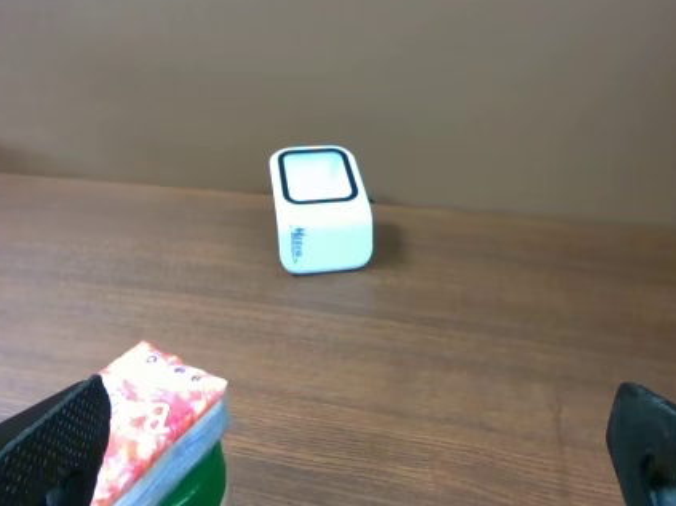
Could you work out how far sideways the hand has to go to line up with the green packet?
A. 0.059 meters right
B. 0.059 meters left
B
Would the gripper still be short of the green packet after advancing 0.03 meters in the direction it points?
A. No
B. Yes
B
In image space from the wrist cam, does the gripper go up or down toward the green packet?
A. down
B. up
A
